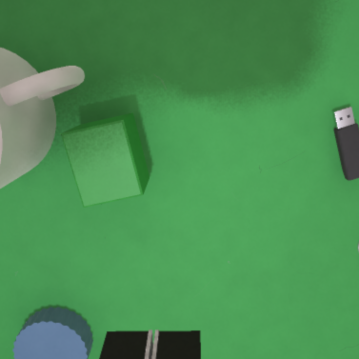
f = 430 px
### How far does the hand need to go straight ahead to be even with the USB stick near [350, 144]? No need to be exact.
Close to 20 centimeters.

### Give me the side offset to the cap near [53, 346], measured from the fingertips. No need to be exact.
Approximately 10 centimeters left.

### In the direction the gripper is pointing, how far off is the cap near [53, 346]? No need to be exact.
18 centimeters more.

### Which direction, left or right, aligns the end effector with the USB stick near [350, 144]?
Confirmed: right.

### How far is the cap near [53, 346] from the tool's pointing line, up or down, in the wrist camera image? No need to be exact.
A correction of 15 centimeters down.

